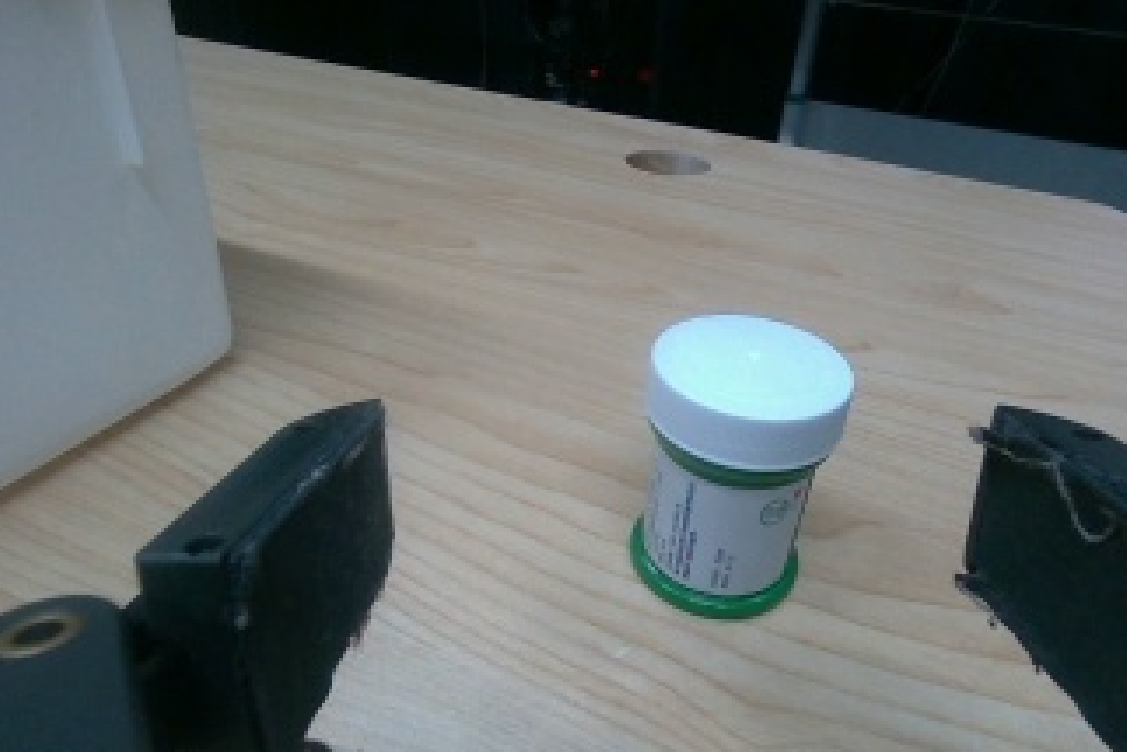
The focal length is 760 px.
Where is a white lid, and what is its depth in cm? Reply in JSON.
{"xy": [750, 379], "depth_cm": 14.7}
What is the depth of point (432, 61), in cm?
163.2
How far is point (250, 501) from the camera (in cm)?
7.0
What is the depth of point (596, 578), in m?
0.175
